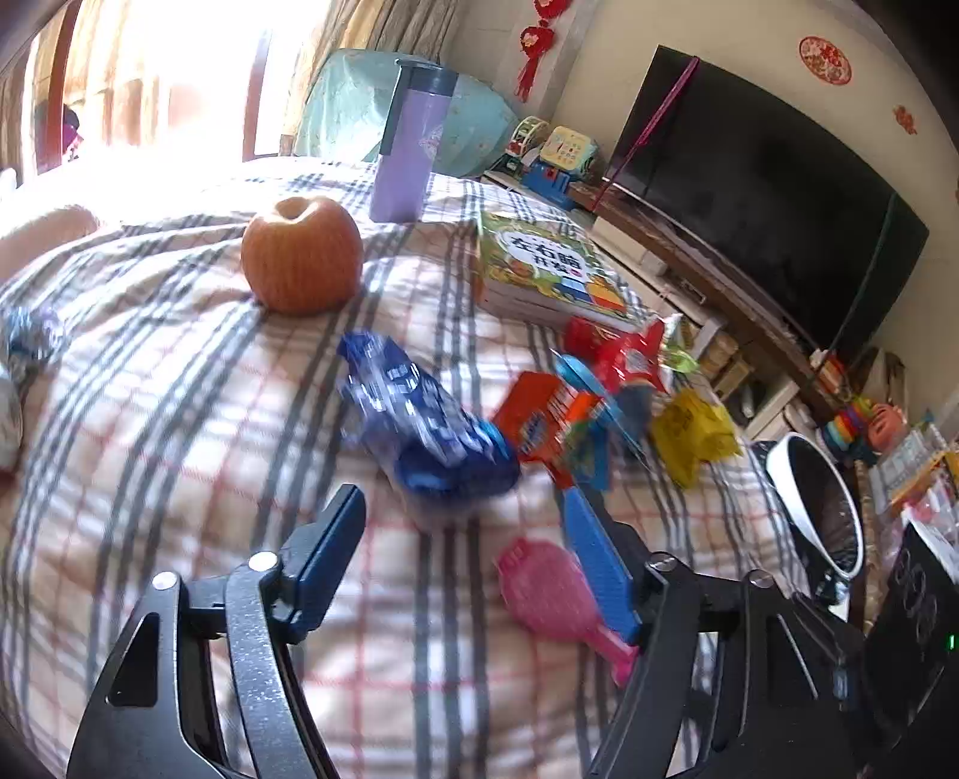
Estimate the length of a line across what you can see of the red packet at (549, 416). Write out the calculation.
Physical size ≈ 4.9 cm
Edges: (527, 461), (566, 384)
Size in the image = √((566 - 527)² + (461 - 384)²) = 86 px
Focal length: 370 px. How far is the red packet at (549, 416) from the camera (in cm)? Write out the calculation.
Depth = focal length · physical size / size in the image = 370 · 4.9 / 86 = 21.1 cm
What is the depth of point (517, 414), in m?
0.20
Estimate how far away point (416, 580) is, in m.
0.15
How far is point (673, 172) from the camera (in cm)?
107.0
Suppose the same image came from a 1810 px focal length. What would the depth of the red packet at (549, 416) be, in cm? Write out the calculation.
Depth = focal length · physical size / size in the image = 1810 · 4.9 / 86 = 103.1 cm
